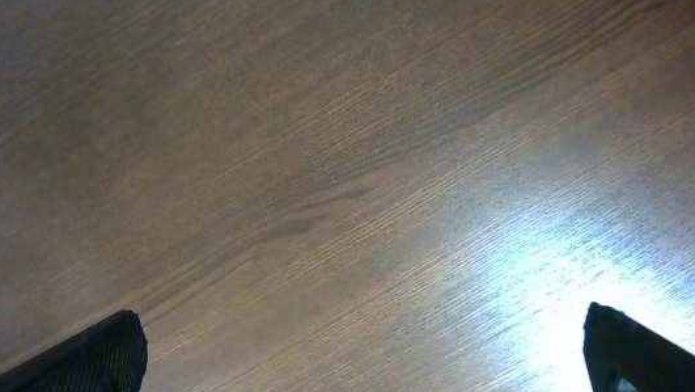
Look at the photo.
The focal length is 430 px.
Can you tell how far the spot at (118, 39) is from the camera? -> 12.3in
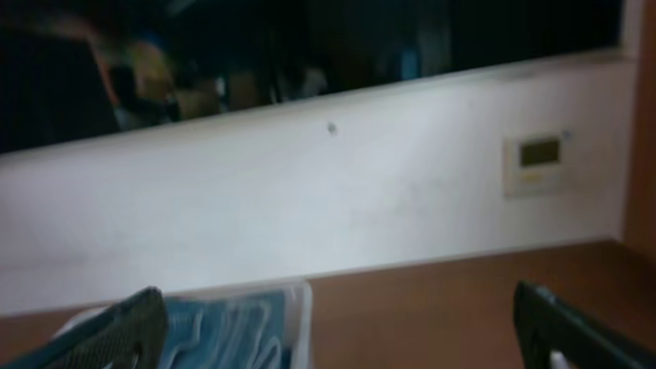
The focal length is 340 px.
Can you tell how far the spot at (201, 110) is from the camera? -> 27.6in
